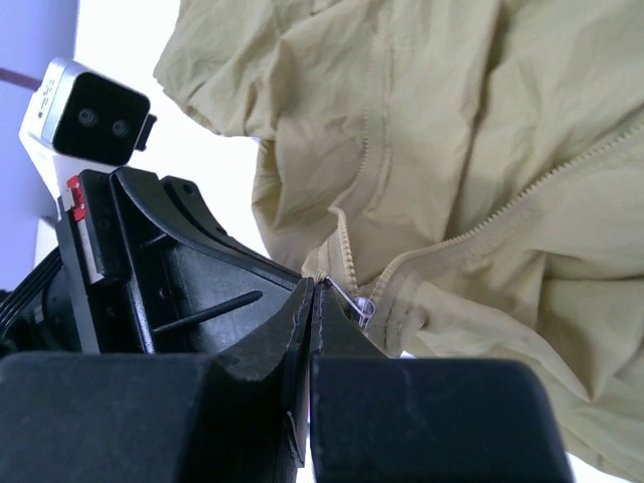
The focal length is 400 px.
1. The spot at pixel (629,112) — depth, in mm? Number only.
195
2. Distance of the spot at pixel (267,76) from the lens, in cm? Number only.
29.6
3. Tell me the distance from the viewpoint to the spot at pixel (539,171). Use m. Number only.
0.225
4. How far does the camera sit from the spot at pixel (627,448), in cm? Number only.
22.0
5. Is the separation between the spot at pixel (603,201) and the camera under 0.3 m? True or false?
true
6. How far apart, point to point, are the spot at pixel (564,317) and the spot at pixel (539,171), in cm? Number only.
8.4
